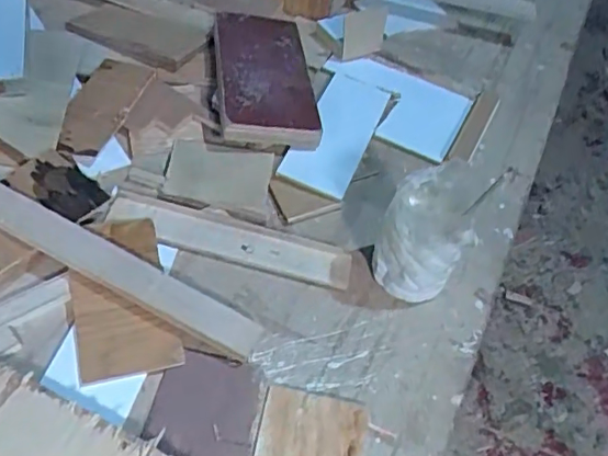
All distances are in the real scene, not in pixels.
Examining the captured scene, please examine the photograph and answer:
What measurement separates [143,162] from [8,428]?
254 millimetres

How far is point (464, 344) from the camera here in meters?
0.488

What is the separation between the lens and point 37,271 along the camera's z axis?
1.548ft

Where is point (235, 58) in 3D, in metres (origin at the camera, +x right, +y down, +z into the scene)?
(-0.065, -0.160, 0.590)

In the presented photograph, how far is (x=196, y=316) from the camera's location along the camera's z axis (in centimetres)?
45.7

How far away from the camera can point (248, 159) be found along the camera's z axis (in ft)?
1.871

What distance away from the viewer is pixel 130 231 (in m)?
0.507

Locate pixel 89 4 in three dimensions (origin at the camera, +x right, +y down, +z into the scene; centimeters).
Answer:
(-24.0, -24.9, 69.8)

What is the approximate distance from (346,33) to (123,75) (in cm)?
23.8

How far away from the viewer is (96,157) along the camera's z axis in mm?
544

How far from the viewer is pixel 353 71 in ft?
2.205

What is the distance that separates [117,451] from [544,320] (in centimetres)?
100.6

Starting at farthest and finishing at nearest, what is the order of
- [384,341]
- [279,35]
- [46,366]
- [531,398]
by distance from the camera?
[531,398], [279,35], [384,341], [46,366]

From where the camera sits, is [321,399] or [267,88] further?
[267,88]

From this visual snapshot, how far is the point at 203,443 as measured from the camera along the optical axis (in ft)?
1.349

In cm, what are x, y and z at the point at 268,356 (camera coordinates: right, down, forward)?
(-2.6, 9.5, 45.9)

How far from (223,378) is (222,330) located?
0.113 ft

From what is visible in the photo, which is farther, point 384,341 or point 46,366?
point 384,341

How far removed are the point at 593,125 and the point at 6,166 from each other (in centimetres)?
155.0

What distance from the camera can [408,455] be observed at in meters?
0.428

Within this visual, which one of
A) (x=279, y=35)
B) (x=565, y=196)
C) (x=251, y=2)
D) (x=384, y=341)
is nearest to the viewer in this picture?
(x=384, y=341)

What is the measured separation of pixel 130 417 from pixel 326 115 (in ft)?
1.121

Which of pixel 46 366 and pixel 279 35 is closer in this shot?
pixel 46 366
